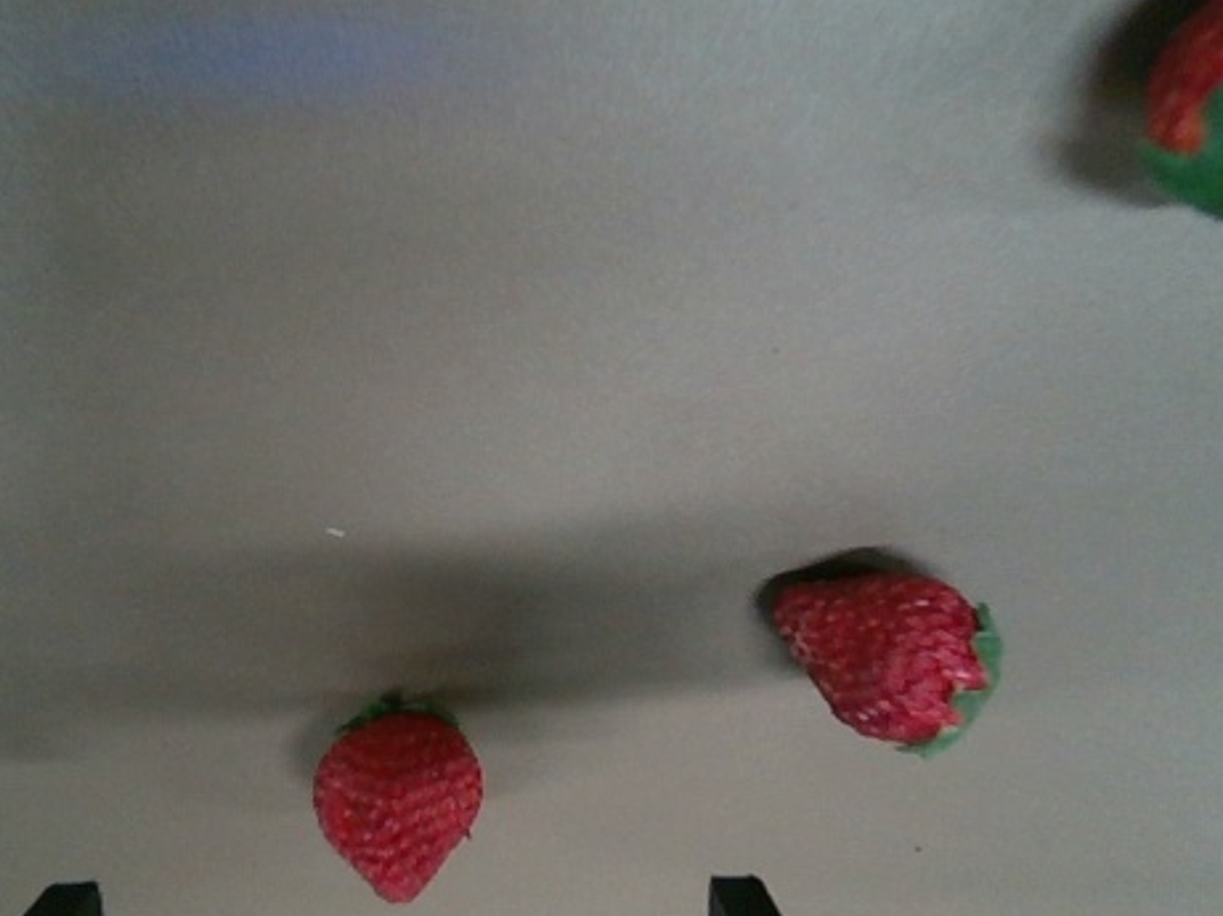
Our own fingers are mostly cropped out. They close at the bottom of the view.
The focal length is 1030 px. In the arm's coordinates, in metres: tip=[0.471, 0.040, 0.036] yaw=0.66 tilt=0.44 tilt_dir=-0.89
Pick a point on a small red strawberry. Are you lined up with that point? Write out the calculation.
Small red strawberry: pixel (401, 773)
Going straight down, the gripper lands at: (413, 772)
Offset right in the image ≈ -0.003 m
Offset up in the image ≈ 0.000 m
Image right, in the arm's axes = (cos(yaw), sin(yaw)) = (cos(0.66), sin(0.66)) = (0.790, 0.613)
Image up, in the arm's axes = (-sin(yaw), cos(yaw)) = (-0.613, 0.790)
Move = offset right * image right + offset up * image up = -0.003 * (0.790, 0.613) + 0.000 * (-0.613, 0.790) = (-0.002, -0.002) m
Target = tip + move = (0.471, 0.040) + (-0.002, -0.002) = (0.469, 0.038) m
Length of the move = sqrt((-0.002)^2 + (-0.002)^2) = 0.003 m
Lined up (within 0.02 m)? 0.003 < 0.02, so yes
